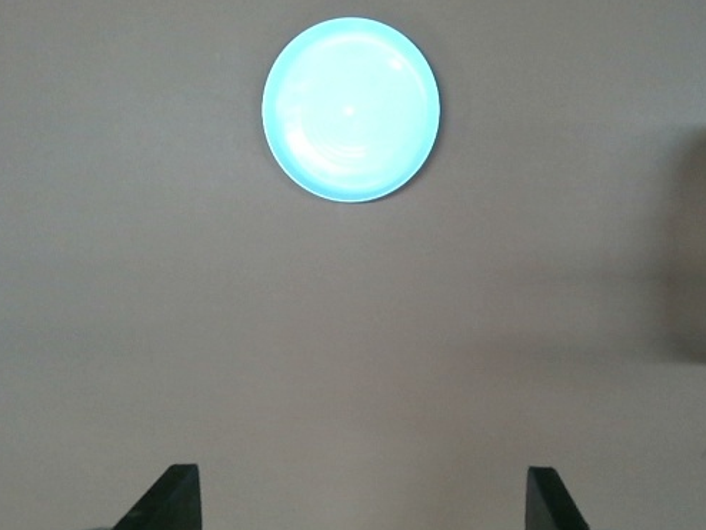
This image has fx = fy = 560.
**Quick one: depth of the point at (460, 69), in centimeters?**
57.9 cm

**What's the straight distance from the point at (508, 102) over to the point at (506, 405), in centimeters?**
33.3 cm

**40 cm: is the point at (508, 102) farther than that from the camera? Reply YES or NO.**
YES

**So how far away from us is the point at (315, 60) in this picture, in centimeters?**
59.1 cm

